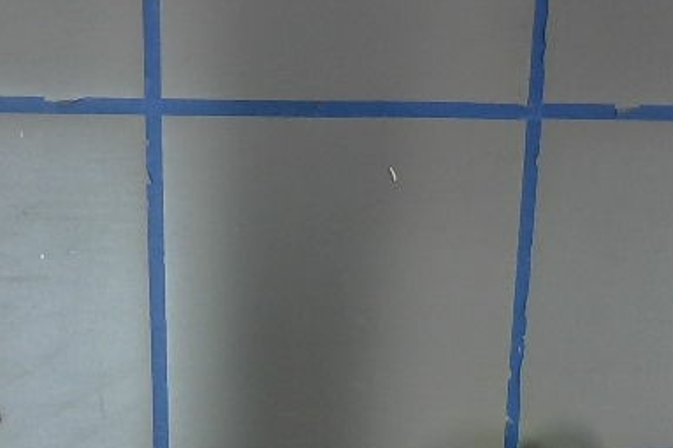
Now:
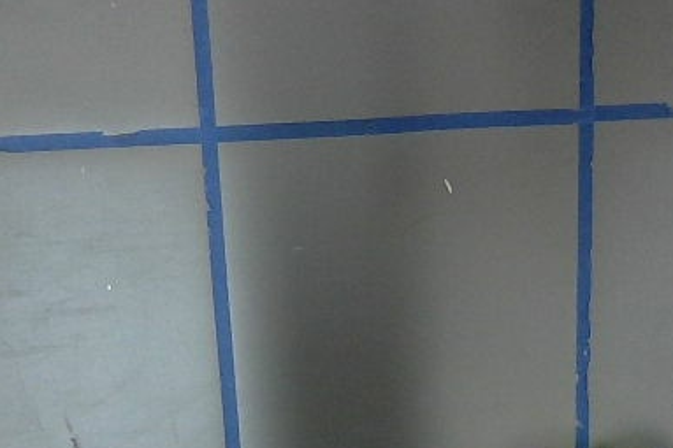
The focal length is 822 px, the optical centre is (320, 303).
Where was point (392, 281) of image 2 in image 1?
[332, 267]
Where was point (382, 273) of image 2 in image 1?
[322, 258]
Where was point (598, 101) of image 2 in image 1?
[546, 98]
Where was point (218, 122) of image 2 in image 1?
[164, 94]
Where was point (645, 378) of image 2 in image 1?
[578, 378]
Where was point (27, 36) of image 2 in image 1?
out of view
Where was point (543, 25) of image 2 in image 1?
[496, 19]
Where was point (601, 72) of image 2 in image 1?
[551, 71]
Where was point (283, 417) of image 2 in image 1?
[215, 398]
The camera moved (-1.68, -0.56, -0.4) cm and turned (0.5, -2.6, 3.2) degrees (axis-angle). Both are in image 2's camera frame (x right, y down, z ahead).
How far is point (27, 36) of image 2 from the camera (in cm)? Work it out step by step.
In image 1: out of view, so can't triangulate
Estimated depth ≈ 48.4 cm
